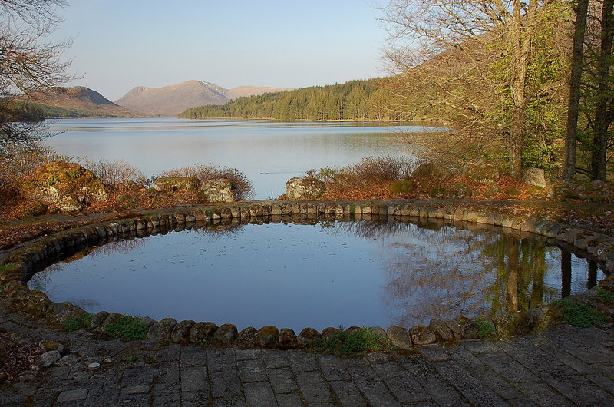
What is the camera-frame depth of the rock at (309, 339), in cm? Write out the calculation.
Edge pixels: (297, 337), (321, 337)
Real size across the view: about 25.3 cm
Apparent size = 321 - 297 = 24 px
Focal length: about 470 px
Distance = focal length * real size / apparent size = 470 * 25.3 / 24 = 495.5 cm
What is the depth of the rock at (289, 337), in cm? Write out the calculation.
Edge pixels: (287, 327), (287, 349)
Real size across the view: about 22.0 cm
Apparent size = 349 - 327 = 22 px
Distance = focal length * real size / apparent size = 470 * 22.0 / 22 = 470.0 cm
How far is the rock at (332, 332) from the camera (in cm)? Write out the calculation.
Edge pixels: (321, 332), (339, 331)
Real size across the view: about 19.8 cm
Apparent size = sqrt((339 - 321)^2 + (332 - 331)^2) = 18 px
Distance = focal length * real size / apparent size = 470 * 19.8 / 18 = 517.0 cm
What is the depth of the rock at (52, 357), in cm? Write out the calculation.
Edge pixels: (40, 360), (60, 353)
Real size across the view: about 20.1 cm
Apparent size = sqrt((60 - 40)^2 + (360 - 353)^2) = 21 px
Distance = focal length * real size / apparent size = 470 * 20.1 / 21 = 449.9 cm
